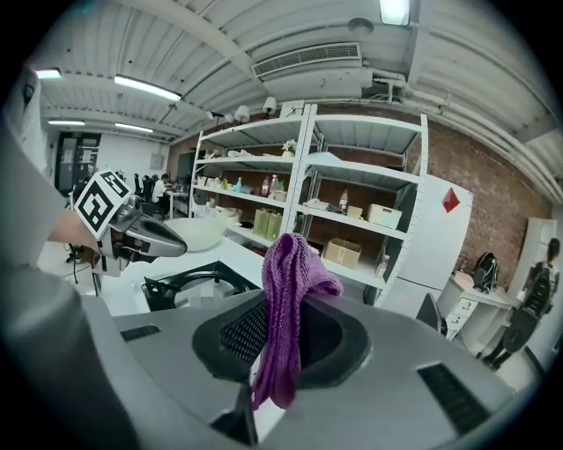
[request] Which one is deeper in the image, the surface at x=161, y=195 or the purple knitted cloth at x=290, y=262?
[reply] The surface at x=161, y=195
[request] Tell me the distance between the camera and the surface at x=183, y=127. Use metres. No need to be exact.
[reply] 3.4 metres
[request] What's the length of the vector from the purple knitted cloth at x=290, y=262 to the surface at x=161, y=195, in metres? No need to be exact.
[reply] 4.1 metres
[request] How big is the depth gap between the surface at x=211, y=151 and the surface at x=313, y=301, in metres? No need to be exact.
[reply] 2.0 metres
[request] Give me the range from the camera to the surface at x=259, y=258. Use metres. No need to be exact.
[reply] 0.6 metres
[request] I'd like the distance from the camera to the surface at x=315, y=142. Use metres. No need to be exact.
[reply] 1.5 metres
